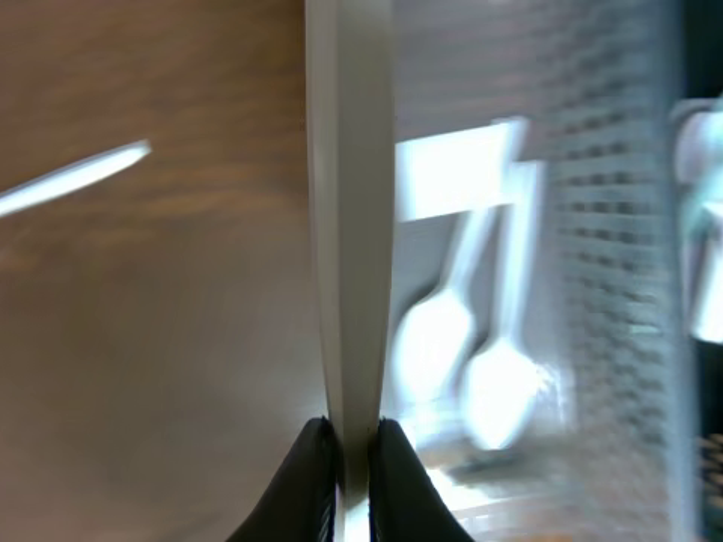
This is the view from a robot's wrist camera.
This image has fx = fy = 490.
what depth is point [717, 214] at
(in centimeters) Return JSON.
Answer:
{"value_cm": 27.9}
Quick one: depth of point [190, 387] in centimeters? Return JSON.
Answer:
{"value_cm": 29.8}
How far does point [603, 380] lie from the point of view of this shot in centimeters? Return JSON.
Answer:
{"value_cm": 29.1}
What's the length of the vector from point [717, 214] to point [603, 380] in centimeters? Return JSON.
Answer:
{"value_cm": 11.3}
